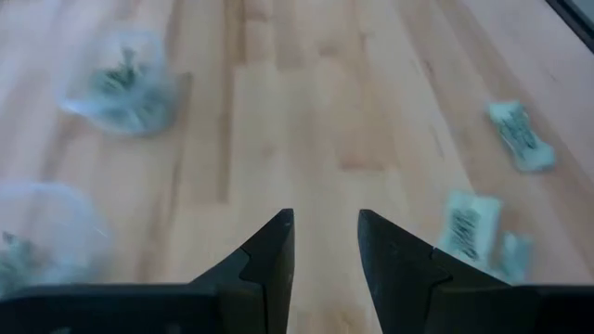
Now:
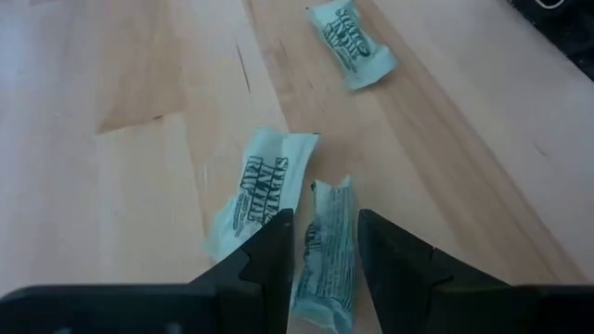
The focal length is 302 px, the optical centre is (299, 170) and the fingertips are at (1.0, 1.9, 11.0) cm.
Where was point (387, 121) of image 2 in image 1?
[548, 199]
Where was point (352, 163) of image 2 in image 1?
[522, 224]
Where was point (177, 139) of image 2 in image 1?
[397, 187]
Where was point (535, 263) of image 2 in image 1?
out of view
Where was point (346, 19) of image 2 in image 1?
[519, 120]
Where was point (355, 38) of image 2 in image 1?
[525, 134]
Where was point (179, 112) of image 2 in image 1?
[394, 168]
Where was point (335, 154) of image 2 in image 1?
[509, 215]
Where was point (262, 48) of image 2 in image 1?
[450, 129]
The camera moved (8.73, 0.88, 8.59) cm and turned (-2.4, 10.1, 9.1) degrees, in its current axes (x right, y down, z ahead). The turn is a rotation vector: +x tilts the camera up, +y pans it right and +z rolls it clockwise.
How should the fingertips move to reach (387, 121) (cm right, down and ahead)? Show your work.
Match in image 1: (548, 199)
Lens distortion: small
With the camera's turn undone = (548, 199) rotated by (2.4, -10.1, -9.1) degrees = (470, 152)
Parallax in x = 470 − 387 = 83 px
Pixels from centre = 470 − 299 = 171 px
Depth = (focal length × move right − pixels from centre × move ahead) / parallax = (302 × 8.73 − 171 × 8.59) / 83 = (2636.46 − 1468.89) / 83 = 1167.57 / 83 = 14.1 cm
Right of the camera = (x − centre x) × depth / focal length = (387 − 299) × 14.1 / 302 = 4.1 cm
Down from the camera = (y − centre y) × depth / focal length = (121 − 170) × 14.1 / 302 = -2.3 cm
From the fingertips = (right, down, depth) − fingertips = (4.1, -2.3, 14.1) − (1.0, 1.9, 11.0) = (3.1, -4.2, 3.1) cm
Would closing now pinch that exact spot? no
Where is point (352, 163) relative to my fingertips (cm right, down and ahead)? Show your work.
Match in image 1: (522, 224)
Lens distortion: small
With the camera's turn undone = (522, 224) rotated by (2.4, -10.1, -9.1) degrees = (452, 178)
Parallax in x = 452 − 352 = 100 px
Pixels from centre = 452 − 299 = 153 px
Depth = (focal length × move right − pixels from centre × move ahead) / parallax = (302 × 8.73 − 153 × 8.59) / 100 = (2636.46 − 1314.27) / 100 = 1322.19 / 100 = 13.2 cm
Right of the camera = (x − centre x) × depth / focal length = (352 − 299) × 13.2 / 302 = 2.3 cm
Down from the camera = (y − centre y) × depth / focal length = (163 − 170) × 13.2 / 302 = -0.3 cm
From the fingertips = (right, down, depth) − fingertips = (2.3, -0.3, 13.2) − (1.0, 1.9, 11.0) = (1.3, -2.2, 2.2) cm
Would closing now pinch that exact spot? no
